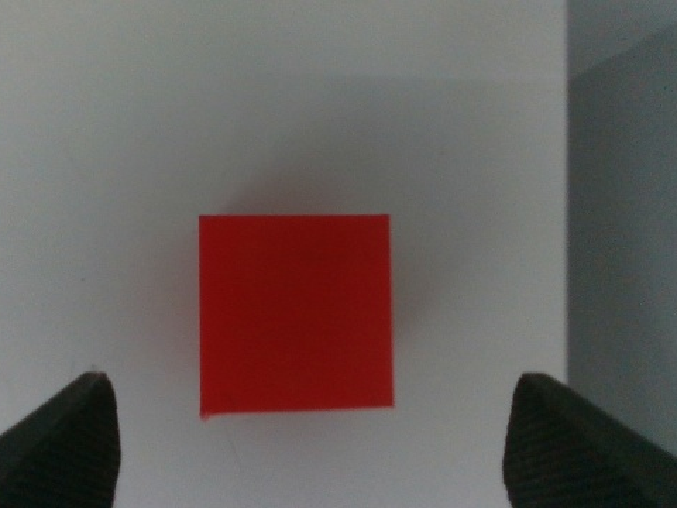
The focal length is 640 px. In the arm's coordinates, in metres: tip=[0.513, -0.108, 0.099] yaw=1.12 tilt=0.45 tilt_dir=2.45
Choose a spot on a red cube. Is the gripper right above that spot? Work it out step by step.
Red cube: pixel (295, 313)
Spot straight below the gripper: (285, 404)
Offset right in the image ≈ 0.002 m
Offset up in the image ≈ 0.021 m
Image right, in the arm's axes = (cos(yaw), sin(yaw)) = (cos(1.12), sin(1.12)) = (0.436, 0.900)
Image up, in the arm's axes = (-sin(yaw), cos(yaw)) = (-0.900, 0.436)
Move = offset right · image right + offset up · image up = 0.002 · (0.436, 0.900) + 0.021 · (-0.900, 0.436) = (-0.018, 0.011) m
Target = tip + move = (0.513, -0.108) + (-0.018, 0.011) = (0.495, -0.097) m
Distance to move = √((-0.018)² + 0.011²) = 0.021 m
Lined up (within 0.02 m)? 0.021 ≥ 0.02, so no
